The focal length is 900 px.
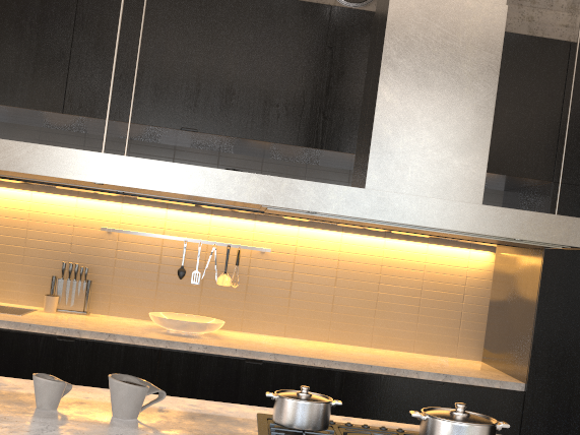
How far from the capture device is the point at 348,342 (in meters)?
6.29

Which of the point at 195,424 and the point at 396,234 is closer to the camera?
the point at 195,424

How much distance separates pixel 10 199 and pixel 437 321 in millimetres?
3070

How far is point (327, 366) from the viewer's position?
529 cm

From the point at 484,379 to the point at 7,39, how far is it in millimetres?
3415

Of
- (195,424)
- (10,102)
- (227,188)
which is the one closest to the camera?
(227,188)

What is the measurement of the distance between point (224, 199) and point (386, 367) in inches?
112

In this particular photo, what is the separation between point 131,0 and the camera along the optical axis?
5.26 metres

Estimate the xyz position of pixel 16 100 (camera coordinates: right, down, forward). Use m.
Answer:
(-1.56, -0.67, 5.21)

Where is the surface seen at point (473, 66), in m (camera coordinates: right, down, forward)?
(0.58, -0.48, 2.85)

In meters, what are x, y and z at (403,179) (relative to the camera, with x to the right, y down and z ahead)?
(0.36, -0.12, 2.83)

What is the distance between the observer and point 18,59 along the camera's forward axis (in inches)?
205

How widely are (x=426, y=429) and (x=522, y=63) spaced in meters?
3.06

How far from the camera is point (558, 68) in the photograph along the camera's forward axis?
539cm

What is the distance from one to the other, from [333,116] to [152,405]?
8.28ft

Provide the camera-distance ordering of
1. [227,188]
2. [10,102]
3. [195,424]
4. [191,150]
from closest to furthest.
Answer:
1. [227,188]
2. [195,424]
3. [10,102]
4. [191,150]

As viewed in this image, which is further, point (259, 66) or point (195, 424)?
point (259, 66)

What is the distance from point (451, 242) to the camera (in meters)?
6.35

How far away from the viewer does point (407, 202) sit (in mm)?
2761

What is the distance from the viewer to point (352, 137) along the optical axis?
17.4 feet

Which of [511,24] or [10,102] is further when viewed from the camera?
[511,24]

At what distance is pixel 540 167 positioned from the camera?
17.6 feet

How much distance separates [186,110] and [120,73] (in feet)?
1.41
